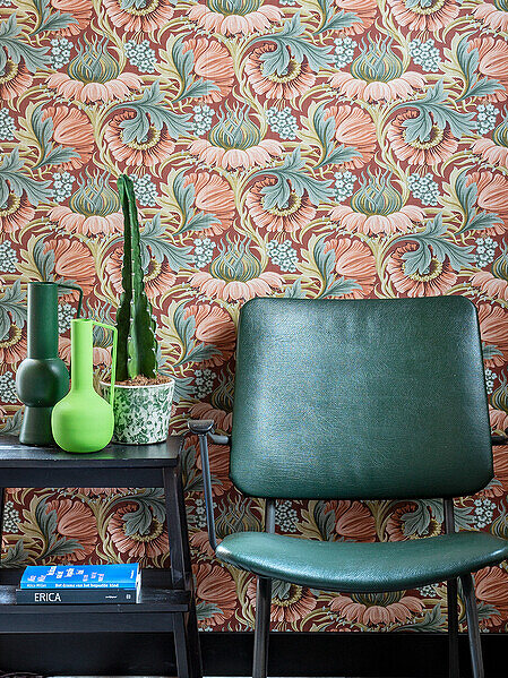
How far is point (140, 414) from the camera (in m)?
2.896
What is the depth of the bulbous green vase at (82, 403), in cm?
282.4
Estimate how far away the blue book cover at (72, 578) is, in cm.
284.2
